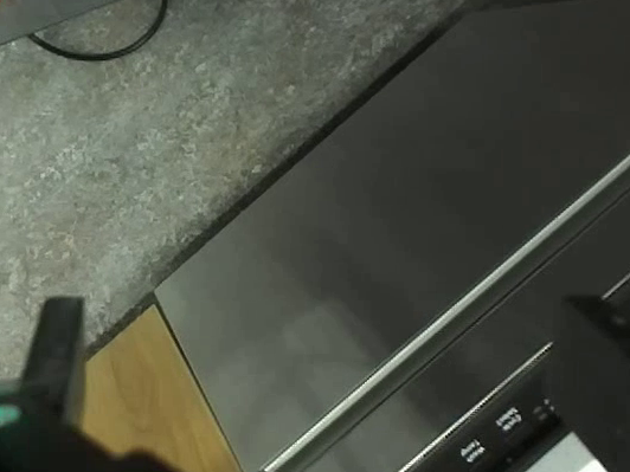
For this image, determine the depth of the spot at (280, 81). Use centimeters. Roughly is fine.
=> 128 centimeters
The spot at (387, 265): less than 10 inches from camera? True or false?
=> false
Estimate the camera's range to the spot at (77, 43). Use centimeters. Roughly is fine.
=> 117 centimeters
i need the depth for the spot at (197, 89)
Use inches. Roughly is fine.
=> 49 inches
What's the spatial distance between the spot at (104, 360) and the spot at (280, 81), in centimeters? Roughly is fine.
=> 48 centimeters
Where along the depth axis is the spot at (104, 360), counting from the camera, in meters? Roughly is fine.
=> 1.15 meters
